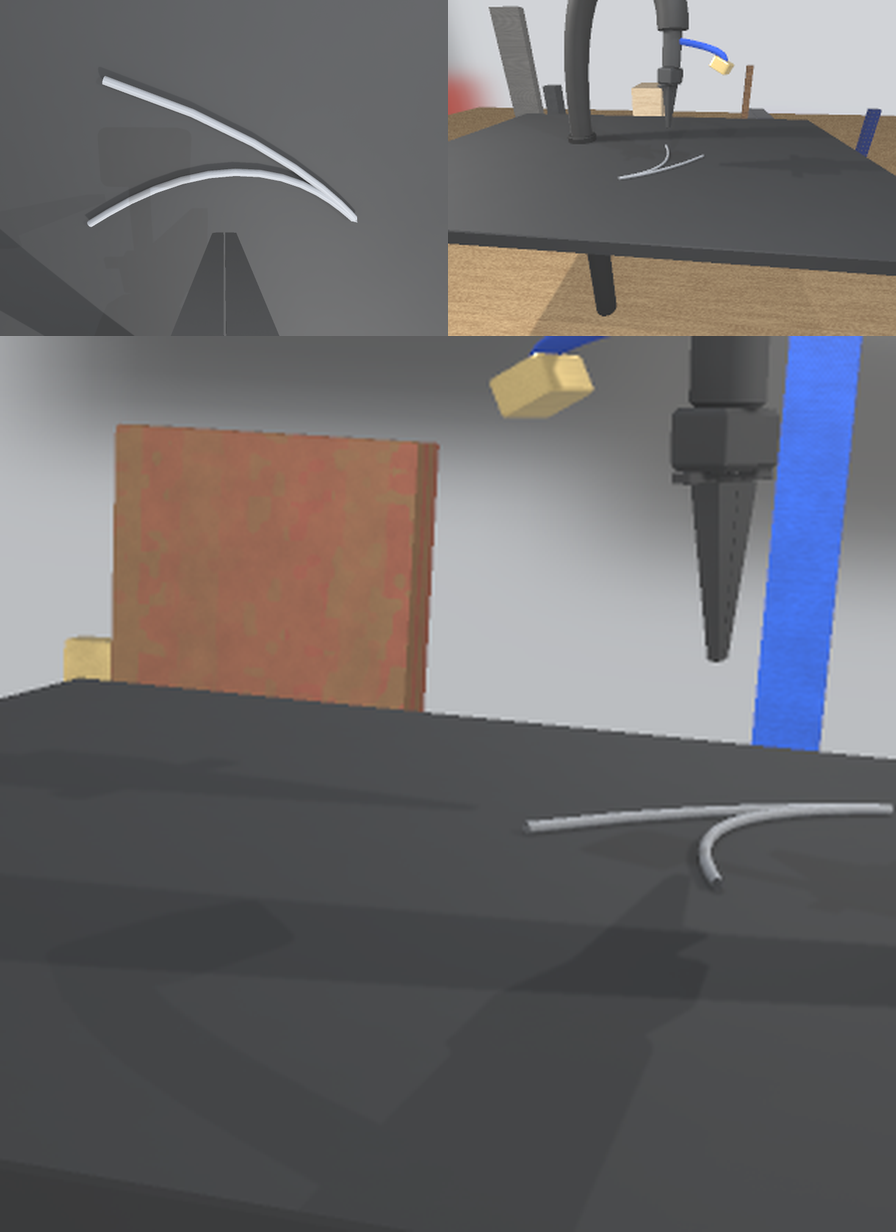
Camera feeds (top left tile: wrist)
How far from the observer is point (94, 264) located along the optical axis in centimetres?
30.9

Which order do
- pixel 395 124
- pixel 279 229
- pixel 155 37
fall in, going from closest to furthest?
pixel 155 37 → pixel 395 124 → pixel 279 229

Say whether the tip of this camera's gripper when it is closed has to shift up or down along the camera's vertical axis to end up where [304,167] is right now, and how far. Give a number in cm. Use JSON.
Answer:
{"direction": "up", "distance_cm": 3.9}

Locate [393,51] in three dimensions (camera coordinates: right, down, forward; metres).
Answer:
(0.125, -0.086, 0.222)

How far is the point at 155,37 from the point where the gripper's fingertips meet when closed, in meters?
0.144

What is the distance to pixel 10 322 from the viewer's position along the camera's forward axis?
0.347m

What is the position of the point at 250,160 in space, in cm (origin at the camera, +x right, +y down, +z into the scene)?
(2.3, -0.7, 26.0)

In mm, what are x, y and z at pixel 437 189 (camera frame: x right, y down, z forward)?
(199, 19, 281)

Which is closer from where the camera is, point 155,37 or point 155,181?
point 155,37

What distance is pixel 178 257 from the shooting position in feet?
1.016

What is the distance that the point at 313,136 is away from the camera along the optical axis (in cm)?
25.2

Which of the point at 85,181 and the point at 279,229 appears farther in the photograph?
the point at 279,229

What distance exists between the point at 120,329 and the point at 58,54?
31.0 centimetres

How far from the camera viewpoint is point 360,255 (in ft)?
1.043

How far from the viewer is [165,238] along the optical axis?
0.975ft

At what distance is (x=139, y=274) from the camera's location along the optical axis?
0.318 m

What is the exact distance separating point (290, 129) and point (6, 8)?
0.218 m

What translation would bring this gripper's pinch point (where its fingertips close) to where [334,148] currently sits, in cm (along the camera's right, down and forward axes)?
(9.5, -5.5, 8.6)

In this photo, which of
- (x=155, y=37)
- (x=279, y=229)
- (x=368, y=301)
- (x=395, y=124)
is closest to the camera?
(x=155, y=37)

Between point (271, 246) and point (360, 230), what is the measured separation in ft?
0.291

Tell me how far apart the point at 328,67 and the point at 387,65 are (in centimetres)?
4.5

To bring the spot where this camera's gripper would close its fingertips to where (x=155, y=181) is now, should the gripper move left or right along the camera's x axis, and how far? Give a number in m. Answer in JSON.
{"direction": "left", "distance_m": 0.060}

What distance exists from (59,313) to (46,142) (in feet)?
0.706

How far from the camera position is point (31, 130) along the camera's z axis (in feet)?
0.787

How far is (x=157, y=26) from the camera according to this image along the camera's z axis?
20.8cm

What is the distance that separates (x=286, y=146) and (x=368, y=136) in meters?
0.069

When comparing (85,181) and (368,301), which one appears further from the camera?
(368,301)
